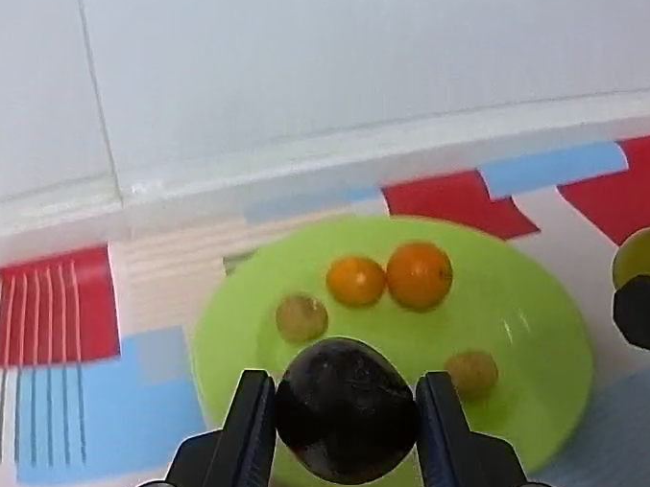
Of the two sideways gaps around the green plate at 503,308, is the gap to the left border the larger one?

yes

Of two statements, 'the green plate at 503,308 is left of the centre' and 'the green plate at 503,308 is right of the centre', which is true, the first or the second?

the second

